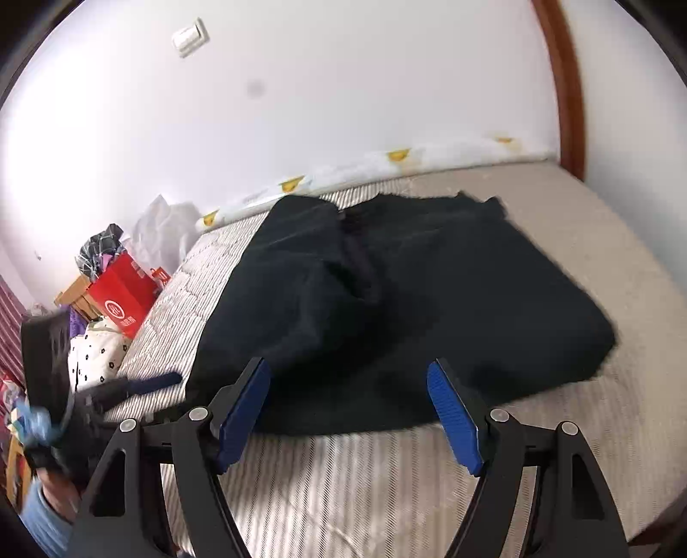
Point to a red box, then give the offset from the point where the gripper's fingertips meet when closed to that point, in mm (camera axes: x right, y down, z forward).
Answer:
(123,300), offset (-697, -10, 473)

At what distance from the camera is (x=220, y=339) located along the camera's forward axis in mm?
227

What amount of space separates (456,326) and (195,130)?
2.278ft

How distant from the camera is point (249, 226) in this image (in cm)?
55.5

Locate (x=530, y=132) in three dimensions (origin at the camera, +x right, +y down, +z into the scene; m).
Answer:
(0.409, -0.358, 0.415)

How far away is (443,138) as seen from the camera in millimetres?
473

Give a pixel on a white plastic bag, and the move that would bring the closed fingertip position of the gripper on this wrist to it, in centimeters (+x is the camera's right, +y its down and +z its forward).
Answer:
[163, 231], offset (-50.8, -20.1, 46.0)

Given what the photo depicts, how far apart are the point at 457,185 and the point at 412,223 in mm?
170

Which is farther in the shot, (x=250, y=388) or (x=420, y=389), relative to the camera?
(x=420, y=389)

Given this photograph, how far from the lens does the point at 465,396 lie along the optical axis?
0.257ft

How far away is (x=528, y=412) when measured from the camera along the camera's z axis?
0.152 metres

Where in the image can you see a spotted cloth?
(97, 356)

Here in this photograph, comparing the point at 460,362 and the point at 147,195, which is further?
the point at 147,195

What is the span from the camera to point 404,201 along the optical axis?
0.392 meters

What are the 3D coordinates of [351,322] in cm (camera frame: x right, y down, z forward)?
(0.2, 2.4, 20.9)

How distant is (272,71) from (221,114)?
0.520 ft

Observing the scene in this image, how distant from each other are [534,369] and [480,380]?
0.137ft

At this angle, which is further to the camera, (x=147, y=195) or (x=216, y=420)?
(x=147, y=195)

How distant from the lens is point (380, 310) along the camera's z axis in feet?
0.773

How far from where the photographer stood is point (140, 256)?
0.580 m
